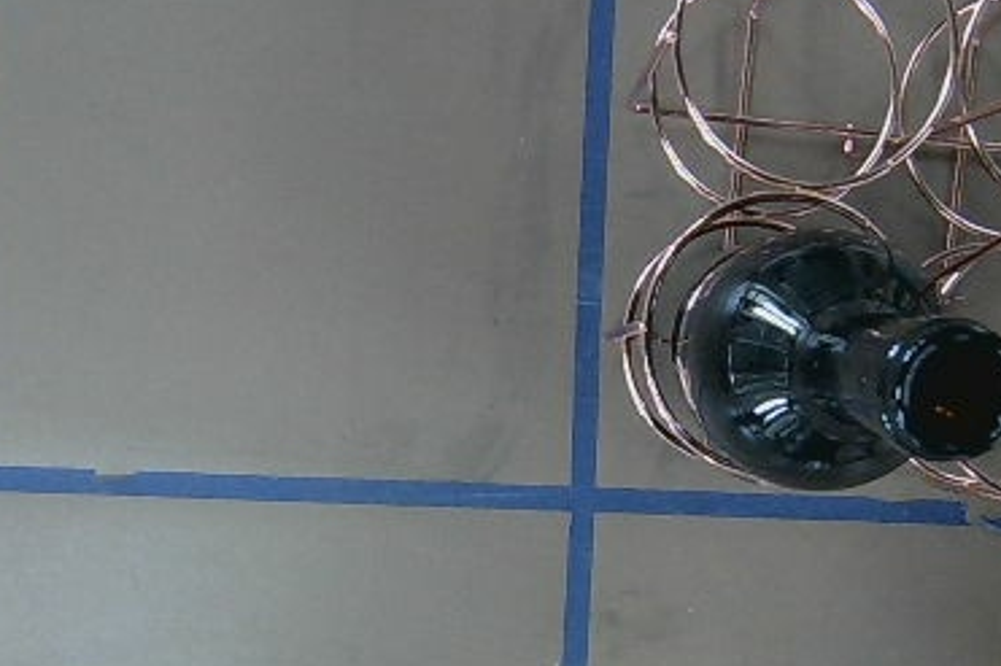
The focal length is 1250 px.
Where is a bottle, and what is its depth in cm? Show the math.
Pixel: (821, 368)
Endpoints: (817, 234), (878, 474)
Size in pixels = sqrt((878 - 817)^2 + (474 - 234)^2) = 248 px
True size ≈ 6.6 cm
Depth = focal length * true size / size in pixels = 1250 * 6.6 / 248 = 33.3 cm
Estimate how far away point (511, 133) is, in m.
0.483
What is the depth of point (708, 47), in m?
0.485
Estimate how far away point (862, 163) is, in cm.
48.9
